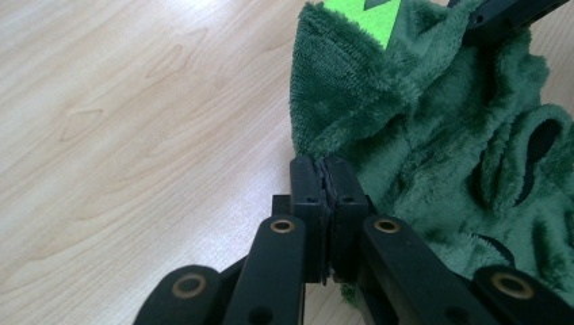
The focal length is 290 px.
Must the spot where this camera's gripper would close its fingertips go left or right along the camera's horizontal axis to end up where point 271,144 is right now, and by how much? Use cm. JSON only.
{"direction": "left", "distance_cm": 2.0}

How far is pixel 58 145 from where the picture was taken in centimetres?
19.0

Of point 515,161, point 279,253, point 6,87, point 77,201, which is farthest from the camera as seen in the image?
point 6,87

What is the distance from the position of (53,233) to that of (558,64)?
380 mm

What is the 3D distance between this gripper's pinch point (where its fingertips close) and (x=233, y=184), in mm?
85

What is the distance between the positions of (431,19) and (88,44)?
234mm

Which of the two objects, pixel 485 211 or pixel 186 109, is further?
pixel 186 109

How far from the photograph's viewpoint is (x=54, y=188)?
0.590 feet

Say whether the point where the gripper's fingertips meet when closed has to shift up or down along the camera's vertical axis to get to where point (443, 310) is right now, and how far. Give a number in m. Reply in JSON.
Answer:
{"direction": "down", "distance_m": 0.017}

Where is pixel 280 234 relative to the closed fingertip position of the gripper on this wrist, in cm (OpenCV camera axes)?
(-1.1, 1.0, -4.3)

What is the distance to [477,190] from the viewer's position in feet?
0.558

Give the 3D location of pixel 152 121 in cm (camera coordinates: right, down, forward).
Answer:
(-9.2, -2.8, 20.0)

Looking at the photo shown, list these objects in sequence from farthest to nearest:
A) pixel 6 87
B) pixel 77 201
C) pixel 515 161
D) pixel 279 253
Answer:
pixel 6 87, pixel 77 201, pixel 515 161, pixel 279 253

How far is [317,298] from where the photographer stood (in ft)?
0.542

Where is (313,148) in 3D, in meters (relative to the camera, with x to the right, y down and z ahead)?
(0.010, -0.006, 0.114)

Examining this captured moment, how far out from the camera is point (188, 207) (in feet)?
0.591

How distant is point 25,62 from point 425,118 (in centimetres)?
27.6

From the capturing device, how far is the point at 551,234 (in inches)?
6.71

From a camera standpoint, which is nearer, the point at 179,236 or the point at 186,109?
the point at 179,236

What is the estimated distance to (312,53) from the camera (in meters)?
0.104

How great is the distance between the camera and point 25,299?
0.158 meters

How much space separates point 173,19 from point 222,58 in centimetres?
5.6

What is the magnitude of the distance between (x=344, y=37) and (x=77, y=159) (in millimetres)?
183

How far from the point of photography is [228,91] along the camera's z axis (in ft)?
0.692

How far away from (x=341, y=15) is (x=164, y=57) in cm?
16.7

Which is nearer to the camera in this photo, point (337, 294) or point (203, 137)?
point (337, 294)

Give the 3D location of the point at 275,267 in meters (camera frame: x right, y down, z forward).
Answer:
(-0.002, 0.021, 0.060)
